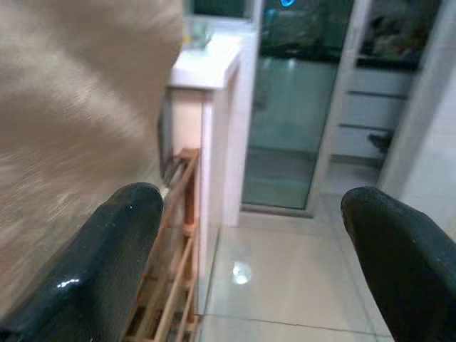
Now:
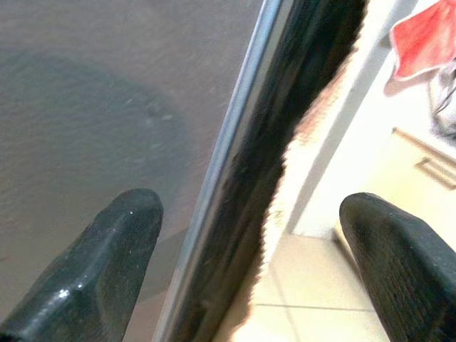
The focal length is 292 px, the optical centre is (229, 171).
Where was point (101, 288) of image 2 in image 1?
on the gripper
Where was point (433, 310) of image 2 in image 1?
on the gripper
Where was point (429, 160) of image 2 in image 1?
out of view
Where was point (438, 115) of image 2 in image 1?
out of view
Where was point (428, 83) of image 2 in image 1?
out of view
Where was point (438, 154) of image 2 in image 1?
out of view
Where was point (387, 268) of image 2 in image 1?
on the gripper
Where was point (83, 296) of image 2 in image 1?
on the gripper
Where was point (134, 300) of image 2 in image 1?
on the gripper
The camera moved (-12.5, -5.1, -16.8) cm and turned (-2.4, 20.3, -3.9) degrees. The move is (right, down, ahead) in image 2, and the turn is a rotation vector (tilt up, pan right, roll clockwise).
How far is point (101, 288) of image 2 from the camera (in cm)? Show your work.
In image 1: it moves with the camera, so can't triangulate
Depth by eye ≈ 6.1 cm
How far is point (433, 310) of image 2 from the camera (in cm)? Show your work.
In image 1: it moves with the camera, so can't triangulate
Depth by eye ≈ 5.8 cm
